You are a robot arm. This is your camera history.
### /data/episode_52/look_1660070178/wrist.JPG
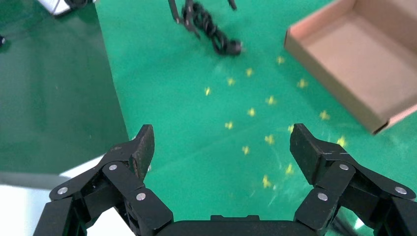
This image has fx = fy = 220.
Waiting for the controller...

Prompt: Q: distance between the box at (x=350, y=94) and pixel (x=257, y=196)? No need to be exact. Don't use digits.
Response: twenty-three centimetres

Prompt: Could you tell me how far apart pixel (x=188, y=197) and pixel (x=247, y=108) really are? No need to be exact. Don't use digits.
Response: eighteen centimetres

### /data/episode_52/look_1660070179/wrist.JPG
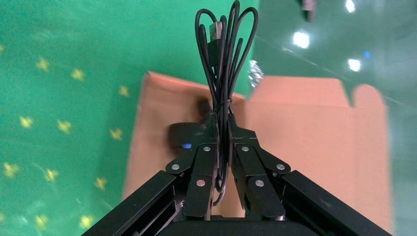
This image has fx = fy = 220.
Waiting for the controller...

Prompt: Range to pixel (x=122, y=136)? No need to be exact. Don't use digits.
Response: thirty-three centimetres

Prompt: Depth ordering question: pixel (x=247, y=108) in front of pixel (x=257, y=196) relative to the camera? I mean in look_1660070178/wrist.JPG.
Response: no

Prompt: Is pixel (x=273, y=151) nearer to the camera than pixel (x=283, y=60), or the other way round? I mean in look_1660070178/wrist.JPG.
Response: pixel (x=273, y=151)

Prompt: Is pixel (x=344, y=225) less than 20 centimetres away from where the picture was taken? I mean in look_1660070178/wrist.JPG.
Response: no

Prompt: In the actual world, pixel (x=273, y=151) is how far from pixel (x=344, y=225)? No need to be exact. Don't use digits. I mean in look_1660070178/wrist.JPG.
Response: fourteen centimetres

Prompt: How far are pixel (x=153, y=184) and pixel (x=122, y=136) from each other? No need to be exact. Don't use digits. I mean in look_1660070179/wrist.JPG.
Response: twenty-six centimetres

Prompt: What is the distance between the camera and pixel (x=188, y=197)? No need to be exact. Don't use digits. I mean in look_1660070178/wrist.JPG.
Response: thirty-four centimetres

